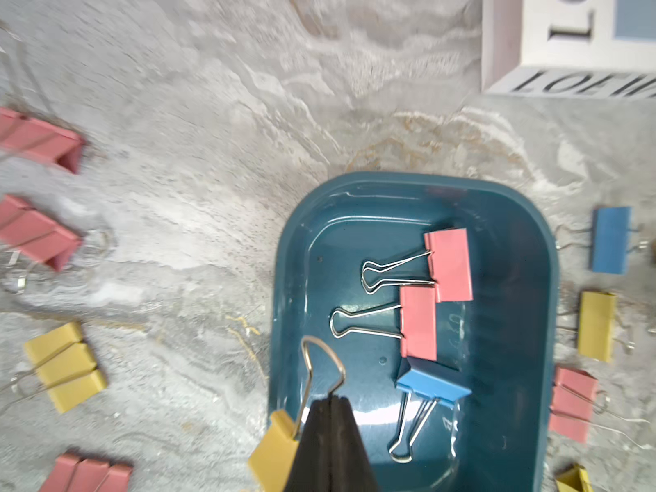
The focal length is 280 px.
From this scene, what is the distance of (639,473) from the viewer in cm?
24.6

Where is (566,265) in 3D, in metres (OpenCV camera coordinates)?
(0.199, 0.016, 0.228)

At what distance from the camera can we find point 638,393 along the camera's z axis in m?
0.242

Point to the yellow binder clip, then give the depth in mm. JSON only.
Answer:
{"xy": [274, 451], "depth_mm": 116}

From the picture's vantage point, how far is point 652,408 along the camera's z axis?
0.244 m

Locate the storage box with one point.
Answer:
(411, 181)

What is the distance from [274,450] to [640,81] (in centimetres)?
32.3

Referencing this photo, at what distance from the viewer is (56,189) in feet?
0.618

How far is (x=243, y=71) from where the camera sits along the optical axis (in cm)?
19.6

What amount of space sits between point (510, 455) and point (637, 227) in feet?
0.687

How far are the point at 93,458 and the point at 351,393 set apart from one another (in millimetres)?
192

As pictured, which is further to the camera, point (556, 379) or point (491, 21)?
point (556, 379)

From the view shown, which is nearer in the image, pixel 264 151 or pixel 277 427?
pixel 277 427

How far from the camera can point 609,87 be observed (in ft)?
0.677

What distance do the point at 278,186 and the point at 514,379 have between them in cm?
20.4

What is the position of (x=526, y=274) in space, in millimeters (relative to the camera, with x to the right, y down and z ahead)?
(123, 17, 170)

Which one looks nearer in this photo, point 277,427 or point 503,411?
point 277,427

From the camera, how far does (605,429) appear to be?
0.240m

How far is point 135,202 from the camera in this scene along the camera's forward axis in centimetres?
19.3
